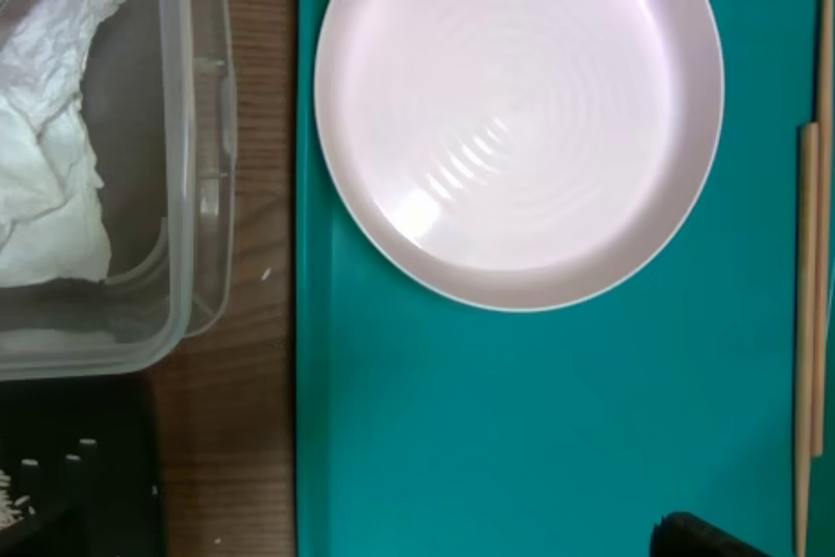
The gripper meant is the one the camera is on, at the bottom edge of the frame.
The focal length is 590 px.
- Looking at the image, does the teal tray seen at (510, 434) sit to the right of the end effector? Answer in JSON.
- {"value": true}
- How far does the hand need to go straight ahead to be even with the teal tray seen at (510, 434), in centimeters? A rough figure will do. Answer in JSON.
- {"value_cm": 17}
